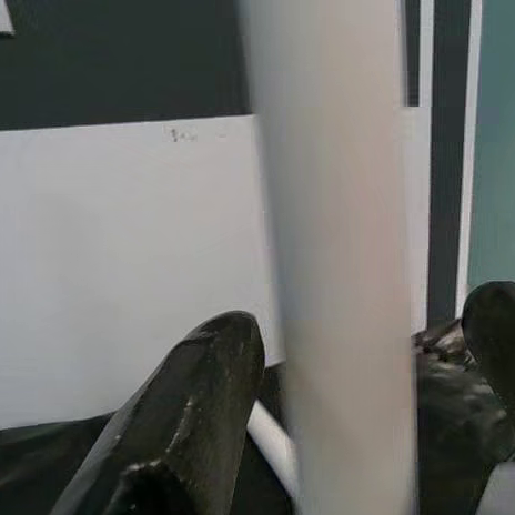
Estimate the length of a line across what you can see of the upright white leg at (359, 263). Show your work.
Actual span ≈ 2.7 cm
Endpoints: (277, 268), (407, 261)
Span in pixels = √((407 − 277)² + (268 − 261)²) = 130 px
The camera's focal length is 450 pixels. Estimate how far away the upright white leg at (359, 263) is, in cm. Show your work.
Depth = focal length × actual span / span in pixels = 450 × 2.7 / 130 = 9.3 cm
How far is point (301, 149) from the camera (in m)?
0.083
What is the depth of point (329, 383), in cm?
9.4
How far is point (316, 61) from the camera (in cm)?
7.8
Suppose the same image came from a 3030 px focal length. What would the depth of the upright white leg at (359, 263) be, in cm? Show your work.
Depth = focal length × actual span / span in pixels = 3030 × 2.7 / 130 = 62.9 cm
